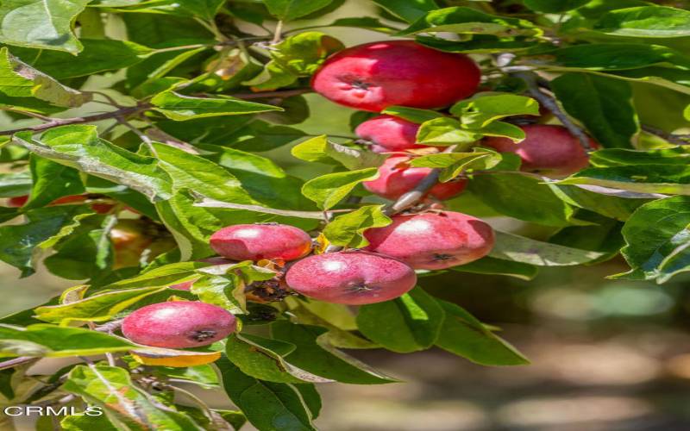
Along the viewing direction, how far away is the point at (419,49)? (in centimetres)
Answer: approximately 67.4 centimeters
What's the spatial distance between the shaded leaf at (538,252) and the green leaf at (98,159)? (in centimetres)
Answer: approximately 21.5 centimeters
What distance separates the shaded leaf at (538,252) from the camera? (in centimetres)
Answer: approximately 68.4 centimeters
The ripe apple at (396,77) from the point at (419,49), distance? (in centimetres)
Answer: approximately 2.0 centimeters
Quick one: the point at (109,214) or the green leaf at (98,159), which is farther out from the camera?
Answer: the point at (109,214)
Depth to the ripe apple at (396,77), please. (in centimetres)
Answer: approximately 66.5 centimeters
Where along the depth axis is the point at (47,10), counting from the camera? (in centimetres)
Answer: approximately 59.6 centimeters
